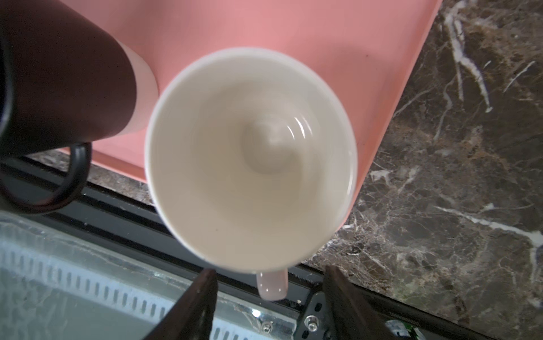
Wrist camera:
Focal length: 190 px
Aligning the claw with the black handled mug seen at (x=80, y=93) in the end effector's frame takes 98 millimetres to the left and 76 millimetres up.
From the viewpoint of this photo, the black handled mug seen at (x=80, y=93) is 98 millimetres away.
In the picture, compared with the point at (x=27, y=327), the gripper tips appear higher.
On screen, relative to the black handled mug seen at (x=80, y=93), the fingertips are lower.
